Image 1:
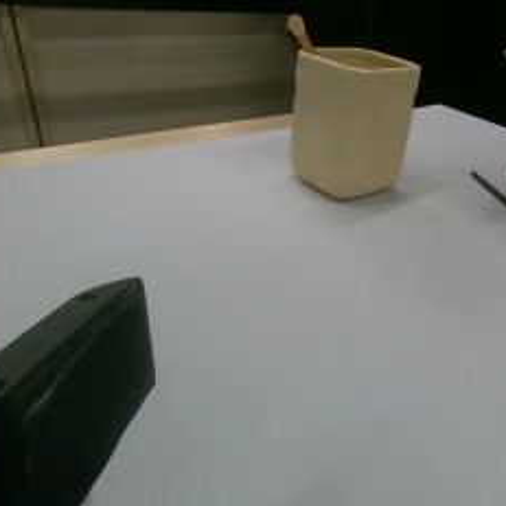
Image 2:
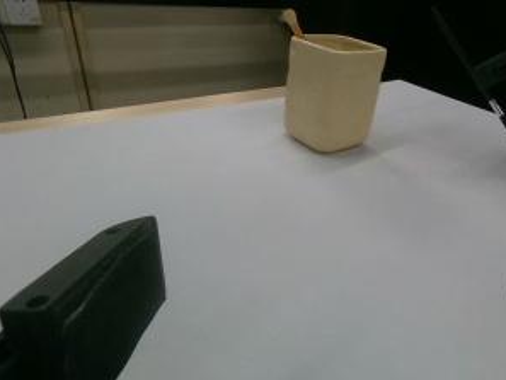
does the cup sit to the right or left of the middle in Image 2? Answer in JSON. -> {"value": "right"}
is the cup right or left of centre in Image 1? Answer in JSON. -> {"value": "right"}
